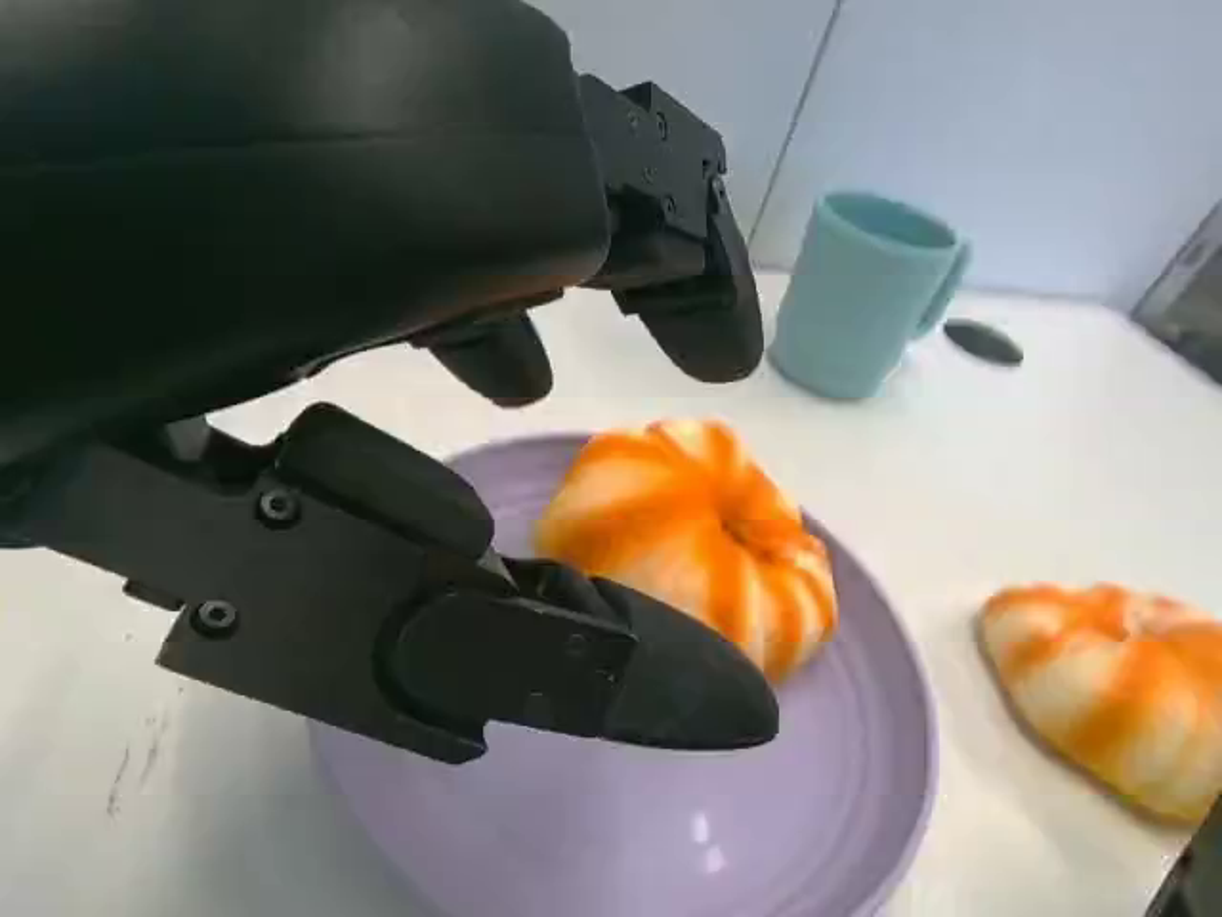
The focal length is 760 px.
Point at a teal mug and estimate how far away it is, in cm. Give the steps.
Position in the image: (871, 297)
Edges: (834, 398), (902, 203)
Size in the image = √((902 − 834)² + (398 − 203)²) = 207 px
Actual size ≈ 11.1 cm
Distance = focal length × actual size ÷ size in the image = 760 × 11.1 ÷ 207 = 40.8 cm
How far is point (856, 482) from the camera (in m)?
0.380
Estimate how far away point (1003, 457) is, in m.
0.426
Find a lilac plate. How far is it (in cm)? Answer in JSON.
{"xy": [841, 803], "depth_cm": 23.6}
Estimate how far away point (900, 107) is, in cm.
45.4
